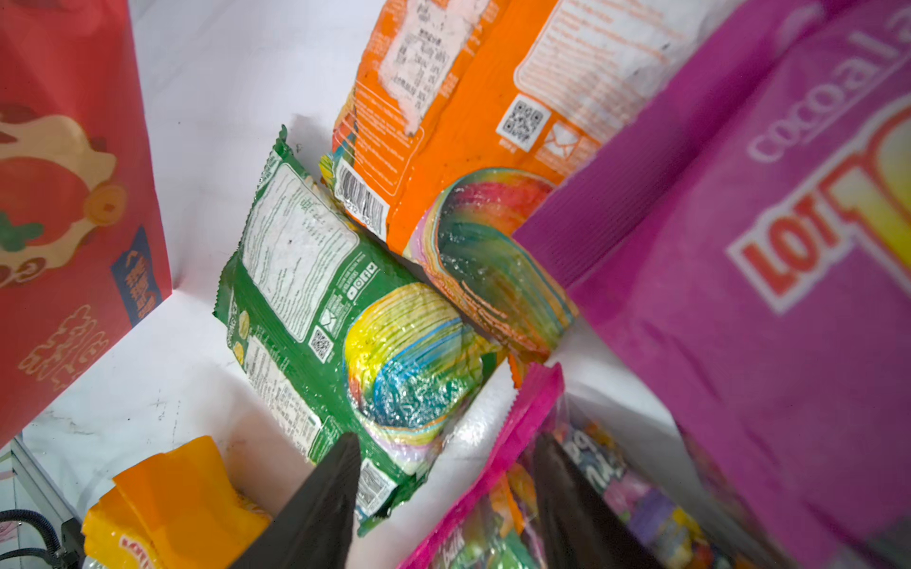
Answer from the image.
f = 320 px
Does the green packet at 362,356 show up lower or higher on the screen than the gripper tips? higher
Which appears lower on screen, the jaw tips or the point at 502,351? the jaw tips
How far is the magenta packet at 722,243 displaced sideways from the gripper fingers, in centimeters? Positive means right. 4.9
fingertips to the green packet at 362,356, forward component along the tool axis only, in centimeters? 4.0
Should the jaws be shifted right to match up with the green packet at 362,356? no
